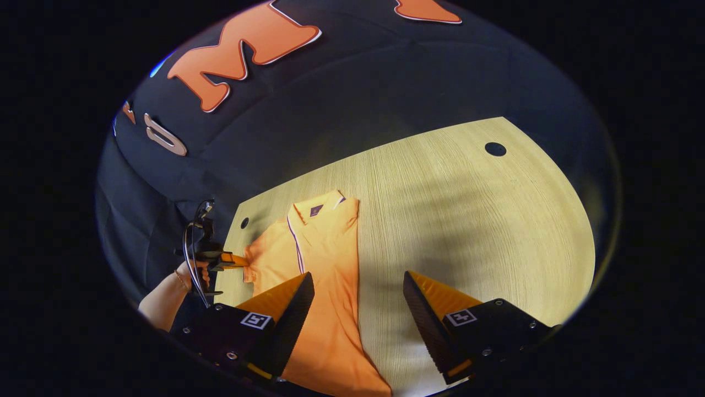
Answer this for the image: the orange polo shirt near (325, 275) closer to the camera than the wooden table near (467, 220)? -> No
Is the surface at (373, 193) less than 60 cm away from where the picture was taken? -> Yes
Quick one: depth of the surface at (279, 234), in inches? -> ~17.5 in
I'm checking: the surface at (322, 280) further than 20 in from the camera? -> No
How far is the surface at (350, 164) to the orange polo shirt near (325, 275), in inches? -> ~13.6 in
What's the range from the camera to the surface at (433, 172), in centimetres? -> ~34.9 cm
